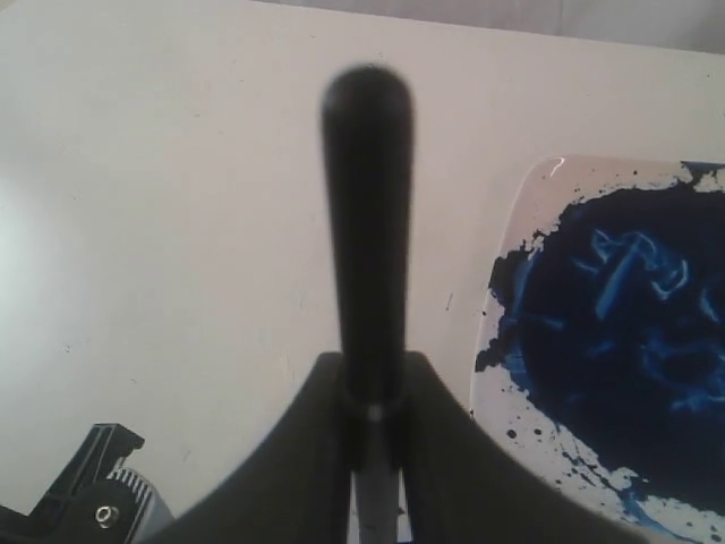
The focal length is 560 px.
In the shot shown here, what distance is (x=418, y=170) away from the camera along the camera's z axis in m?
0.465

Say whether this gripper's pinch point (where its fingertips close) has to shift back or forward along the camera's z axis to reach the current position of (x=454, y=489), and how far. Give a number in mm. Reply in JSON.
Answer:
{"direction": "back", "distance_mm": 50}

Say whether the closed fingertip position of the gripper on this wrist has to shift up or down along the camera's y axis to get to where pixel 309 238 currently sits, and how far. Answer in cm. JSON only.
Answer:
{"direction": "up", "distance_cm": 4.1}

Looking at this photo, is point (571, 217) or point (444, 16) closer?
point (571, 217)

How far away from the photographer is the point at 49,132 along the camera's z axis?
2.059 feet

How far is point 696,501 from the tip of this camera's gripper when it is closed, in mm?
241

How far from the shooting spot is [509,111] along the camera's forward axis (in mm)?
487

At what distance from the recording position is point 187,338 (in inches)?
16.13

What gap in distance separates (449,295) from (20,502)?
1.005ft

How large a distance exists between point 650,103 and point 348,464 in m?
0.454

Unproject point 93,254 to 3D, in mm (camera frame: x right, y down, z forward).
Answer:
(-231, 6, 486)

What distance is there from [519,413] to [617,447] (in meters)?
0.052

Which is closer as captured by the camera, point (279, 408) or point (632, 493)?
point (632, 493)

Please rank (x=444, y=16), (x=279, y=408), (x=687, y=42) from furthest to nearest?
(x=444, y=16) > (x=687, y=42) > (x=279, y=408)

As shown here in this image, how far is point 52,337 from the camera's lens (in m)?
0.437

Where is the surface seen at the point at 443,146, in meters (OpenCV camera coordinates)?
(0.070, -0.086, 0.477)

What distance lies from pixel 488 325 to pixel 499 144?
181 millimetres

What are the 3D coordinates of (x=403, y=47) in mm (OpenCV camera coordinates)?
(44, -208, 582)

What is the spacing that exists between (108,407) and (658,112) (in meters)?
0.470

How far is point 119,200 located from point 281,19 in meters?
0.301

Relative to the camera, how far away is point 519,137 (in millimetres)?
464

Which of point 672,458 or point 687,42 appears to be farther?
point 687,42

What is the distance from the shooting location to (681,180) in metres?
0.393

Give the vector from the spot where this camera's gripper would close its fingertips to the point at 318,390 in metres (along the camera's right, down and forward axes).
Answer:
(-0.009, -0.008, -0.020)

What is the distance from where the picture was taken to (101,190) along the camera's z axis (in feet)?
1.768

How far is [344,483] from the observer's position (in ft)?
0.326

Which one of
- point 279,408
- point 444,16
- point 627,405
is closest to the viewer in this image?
point 627,405
